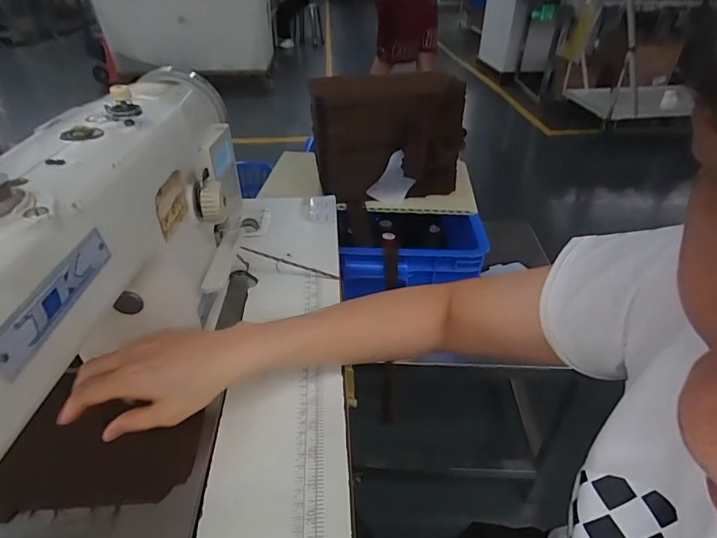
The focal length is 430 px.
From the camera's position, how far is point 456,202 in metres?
0.789

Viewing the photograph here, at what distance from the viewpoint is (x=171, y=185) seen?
1.226ft

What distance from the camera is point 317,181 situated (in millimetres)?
838

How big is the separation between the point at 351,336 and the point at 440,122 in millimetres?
467

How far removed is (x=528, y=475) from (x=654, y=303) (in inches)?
36.10

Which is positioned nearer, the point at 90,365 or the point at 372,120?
the point at 90,365

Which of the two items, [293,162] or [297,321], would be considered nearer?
[297,321]

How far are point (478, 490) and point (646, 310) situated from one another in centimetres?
97.9

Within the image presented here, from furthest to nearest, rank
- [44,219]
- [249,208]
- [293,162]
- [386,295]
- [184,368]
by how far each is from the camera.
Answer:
[293,162]
[249,208]
[386,295]
[184,368]
[44,219]

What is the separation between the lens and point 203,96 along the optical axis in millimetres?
500

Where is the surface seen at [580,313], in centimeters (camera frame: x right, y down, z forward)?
(15.0, 3.0, 29.3)

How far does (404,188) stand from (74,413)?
1.952 ft

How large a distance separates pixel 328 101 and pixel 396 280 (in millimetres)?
307

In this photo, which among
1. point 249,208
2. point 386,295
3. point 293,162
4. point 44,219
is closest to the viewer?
point 44,219

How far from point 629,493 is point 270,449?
0.252 metres

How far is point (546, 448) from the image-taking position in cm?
91.6

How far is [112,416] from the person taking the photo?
347mm

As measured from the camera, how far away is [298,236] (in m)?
0.639

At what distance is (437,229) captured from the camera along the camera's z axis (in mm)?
893

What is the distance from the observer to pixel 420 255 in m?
0.684

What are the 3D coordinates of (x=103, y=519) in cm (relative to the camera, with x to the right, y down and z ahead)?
(-18.5, 18.2, 31.4)

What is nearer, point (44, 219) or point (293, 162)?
point (44, 219)

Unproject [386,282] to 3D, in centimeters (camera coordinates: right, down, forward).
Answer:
(4.6, 2.1, 69.5)
